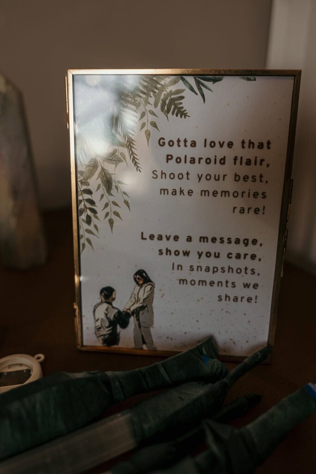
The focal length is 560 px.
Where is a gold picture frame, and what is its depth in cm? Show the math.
Position in the image: (156, 109)
Opposite edges: (184, 348), (196, 71)
Apparent size = sqrt((196 - 184)^2 + (348 - 71)^2) = 277 px
True size ≈ 17.6 cm
Distance from the camera = focal length * true size / apparent size = 560 * 17.6 / 277 = 35.6 cm
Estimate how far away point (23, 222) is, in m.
0.508
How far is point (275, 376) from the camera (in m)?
0.380
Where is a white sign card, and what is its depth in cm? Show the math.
Position in the image: (179, 207)
Opposite edges: (167, 352), (191, 72)
Apparent size = sqrt((191 - 167)^2 + (352 - 72)^2) = 281 px
True size ≈ 18.6 cm
Distance from the camera = focal length * true size / apparent size = 560 * 18.6 / 281 = 37.1 cm
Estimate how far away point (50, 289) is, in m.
0.491
